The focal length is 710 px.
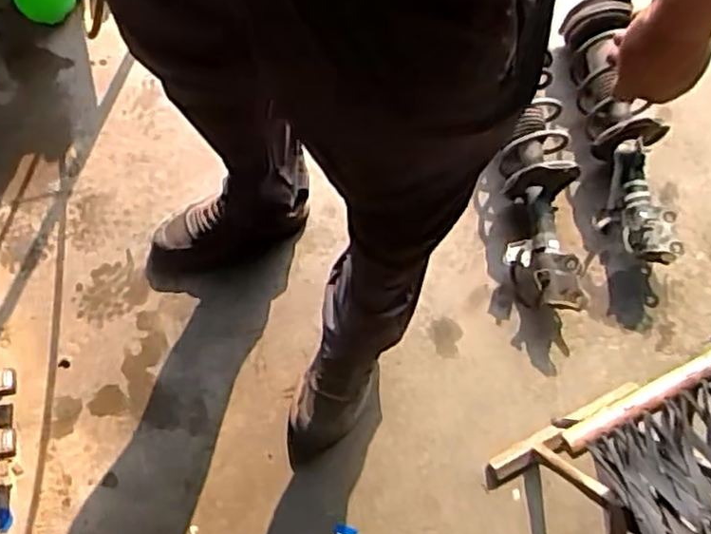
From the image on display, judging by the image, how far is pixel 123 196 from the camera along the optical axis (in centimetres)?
127.7

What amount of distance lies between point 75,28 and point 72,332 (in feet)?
1.989

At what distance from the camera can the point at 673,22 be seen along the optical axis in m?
0.547

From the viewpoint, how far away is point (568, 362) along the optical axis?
3.926 ft

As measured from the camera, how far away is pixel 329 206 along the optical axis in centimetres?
129.3

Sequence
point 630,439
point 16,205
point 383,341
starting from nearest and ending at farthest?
point 630,439, point 383,341, point 16,205

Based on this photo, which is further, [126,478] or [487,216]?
[487,216]

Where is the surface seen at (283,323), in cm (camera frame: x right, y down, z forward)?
(-12.6, 9.8, 121.7)

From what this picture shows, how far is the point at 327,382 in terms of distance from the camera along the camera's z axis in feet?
3.711

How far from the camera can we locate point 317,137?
2.272 feet

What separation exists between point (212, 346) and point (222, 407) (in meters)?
0.106

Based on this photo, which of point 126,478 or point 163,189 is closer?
point 126,478

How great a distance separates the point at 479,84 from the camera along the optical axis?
577 millimetres

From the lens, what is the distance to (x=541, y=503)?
1145 millimetres

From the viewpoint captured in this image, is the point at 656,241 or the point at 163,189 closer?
the point at 656,241

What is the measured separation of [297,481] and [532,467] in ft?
1.240

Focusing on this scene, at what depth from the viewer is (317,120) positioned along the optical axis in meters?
0.670

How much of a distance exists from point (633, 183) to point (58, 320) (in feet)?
3.261

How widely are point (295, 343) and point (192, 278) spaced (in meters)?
0.216

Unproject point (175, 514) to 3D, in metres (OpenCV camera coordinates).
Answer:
(-0.289, 0.395, 1.101)

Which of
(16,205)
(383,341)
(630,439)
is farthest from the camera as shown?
(16,205)

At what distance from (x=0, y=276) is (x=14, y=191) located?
166 millimetres

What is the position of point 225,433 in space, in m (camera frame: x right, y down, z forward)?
(-0.216, 0.276, 1.149)
